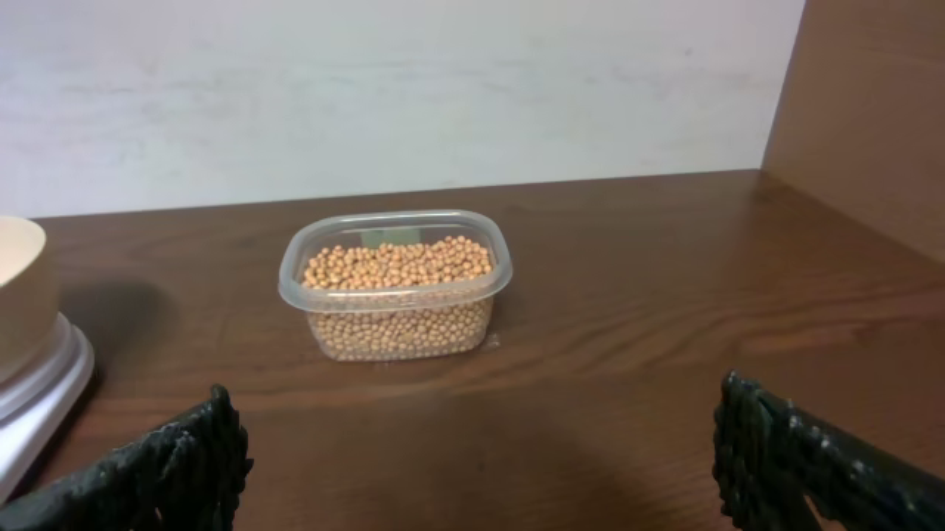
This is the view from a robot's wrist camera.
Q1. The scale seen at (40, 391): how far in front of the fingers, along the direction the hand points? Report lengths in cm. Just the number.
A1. 15.6

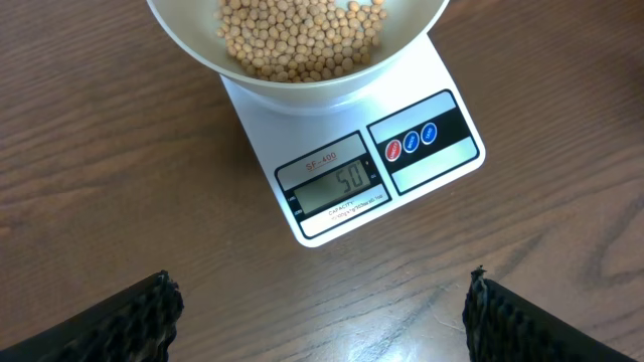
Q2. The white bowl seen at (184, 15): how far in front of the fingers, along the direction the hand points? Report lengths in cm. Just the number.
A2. 14.3

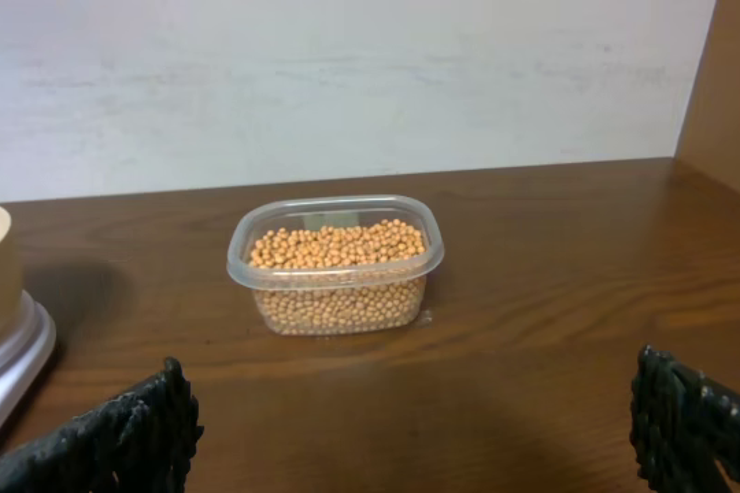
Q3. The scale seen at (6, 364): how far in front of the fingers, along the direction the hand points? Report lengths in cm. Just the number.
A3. 15.6

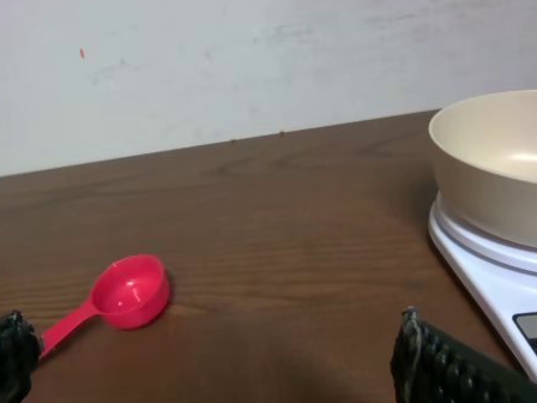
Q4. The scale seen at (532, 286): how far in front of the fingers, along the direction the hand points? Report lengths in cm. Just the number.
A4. 13.8

